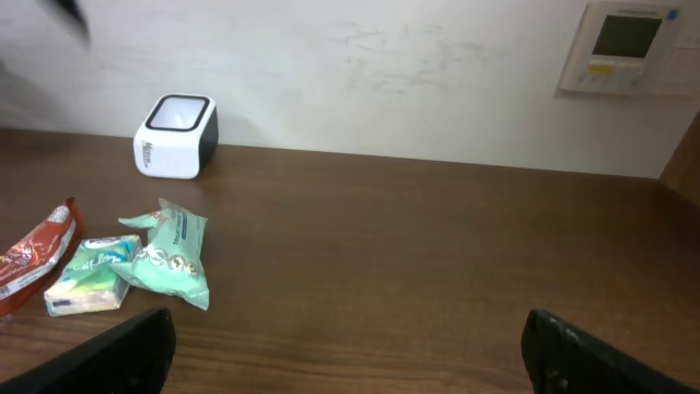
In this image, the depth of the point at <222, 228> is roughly 41.3 cm.
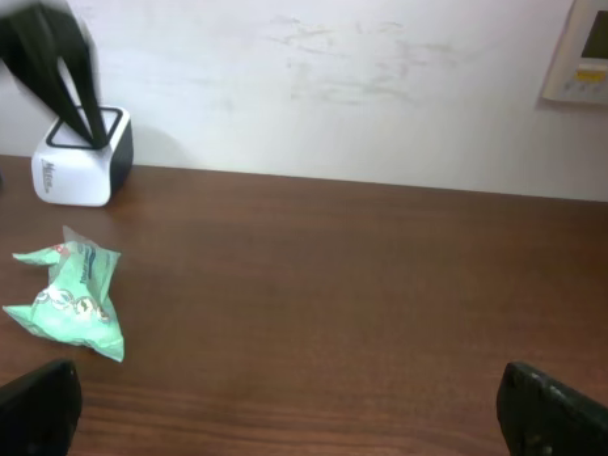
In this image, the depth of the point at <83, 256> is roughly 32.1 cm.
